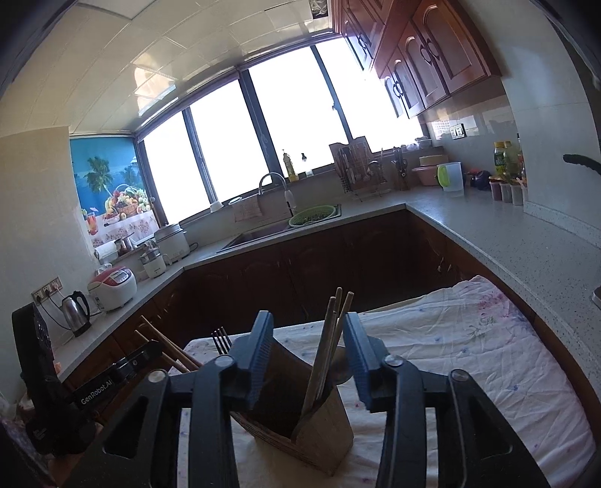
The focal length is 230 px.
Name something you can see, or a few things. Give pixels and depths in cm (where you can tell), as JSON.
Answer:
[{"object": "holder", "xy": [301, 424], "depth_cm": 15.0}, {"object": "fork", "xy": [221, 340]}]

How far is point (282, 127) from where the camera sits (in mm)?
1688

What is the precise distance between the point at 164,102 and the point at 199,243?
151.3 cm

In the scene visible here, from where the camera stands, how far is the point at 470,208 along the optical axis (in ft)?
2.312

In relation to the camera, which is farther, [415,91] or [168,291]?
[168,291]

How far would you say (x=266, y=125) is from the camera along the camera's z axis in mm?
1686

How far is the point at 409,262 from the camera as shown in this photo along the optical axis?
3.896 ft

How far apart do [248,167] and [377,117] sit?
1158 millimetres

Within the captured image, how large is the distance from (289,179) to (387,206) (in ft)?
2.792

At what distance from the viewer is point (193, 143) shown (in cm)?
180.3

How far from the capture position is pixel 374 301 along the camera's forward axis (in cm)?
131.3

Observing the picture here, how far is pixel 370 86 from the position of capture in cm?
143.9

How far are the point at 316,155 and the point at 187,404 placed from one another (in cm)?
188.5

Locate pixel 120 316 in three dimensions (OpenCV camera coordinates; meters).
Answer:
(-0.928, 0.293, 0.858)

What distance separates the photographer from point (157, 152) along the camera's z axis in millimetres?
1864

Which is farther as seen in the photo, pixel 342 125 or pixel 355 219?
pixel 342 125

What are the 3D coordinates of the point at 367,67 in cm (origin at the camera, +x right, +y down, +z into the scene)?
(43.9, -134.6, 117.7)

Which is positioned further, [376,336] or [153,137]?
[153,137]
